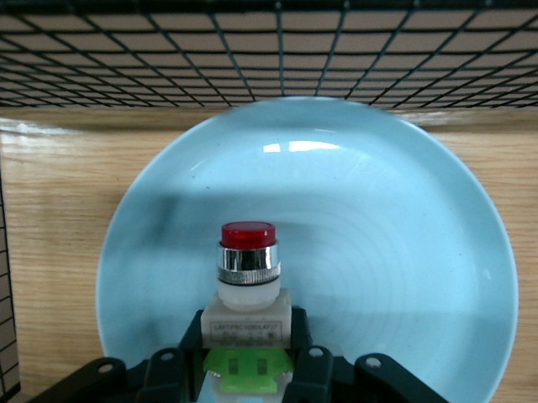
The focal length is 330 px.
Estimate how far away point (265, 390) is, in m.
0.129
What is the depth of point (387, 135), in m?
0.144
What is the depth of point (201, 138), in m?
0.142
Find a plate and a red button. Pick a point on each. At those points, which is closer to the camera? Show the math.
Plate: at (398, 266), depth ≈ 16.1 cm
Red button: at (244, 235), depth ≈ 13.3 cm
Depths: 13.3 < 16.1
Closer to the camera: red button
